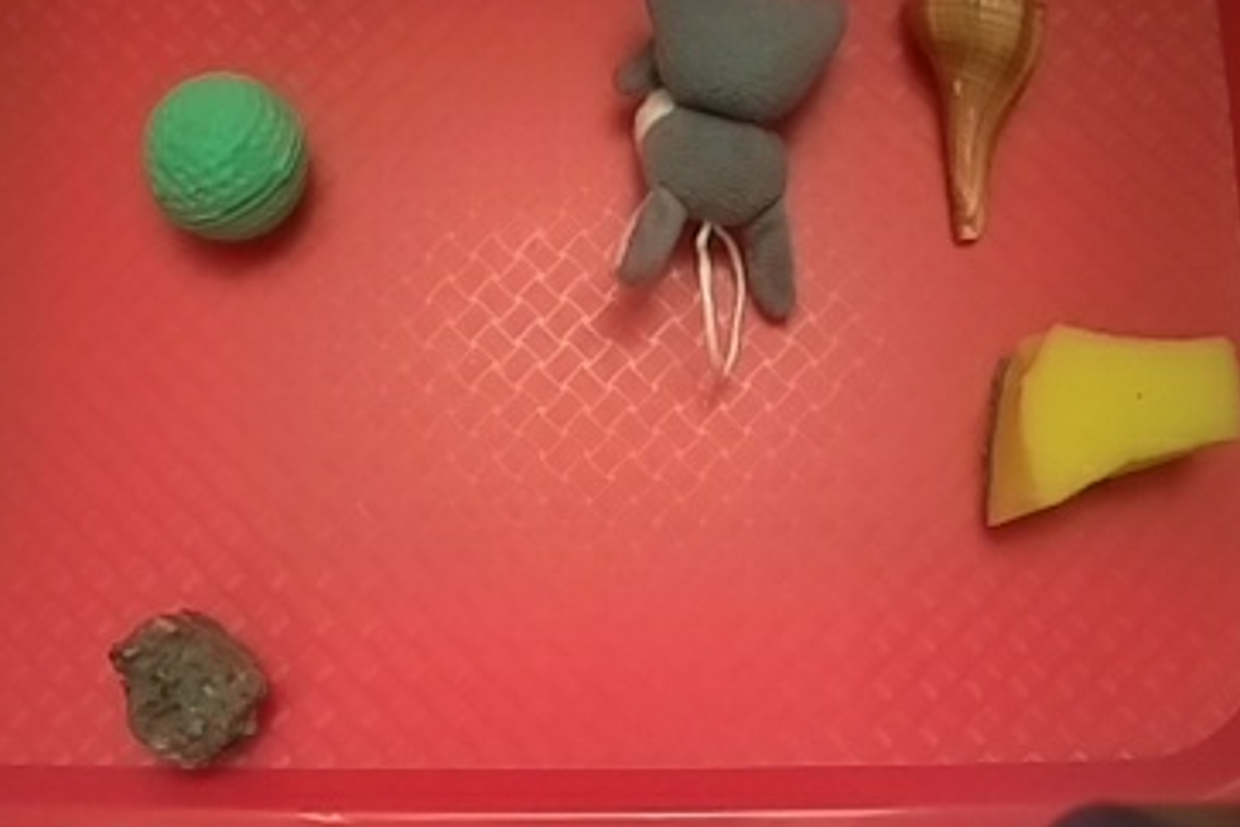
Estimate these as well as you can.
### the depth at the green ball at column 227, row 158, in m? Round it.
Roughly 0.29 metres.

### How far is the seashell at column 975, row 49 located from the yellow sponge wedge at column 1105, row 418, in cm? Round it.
Close to 10 centimetres.

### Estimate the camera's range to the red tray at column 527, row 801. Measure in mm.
282 millimetres.

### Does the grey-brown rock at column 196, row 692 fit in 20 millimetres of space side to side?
Nope

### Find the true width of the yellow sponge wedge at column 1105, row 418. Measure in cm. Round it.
4 centimetres wide.

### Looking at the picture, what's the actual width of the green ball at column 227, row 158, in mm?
Around 42 millimetres across.

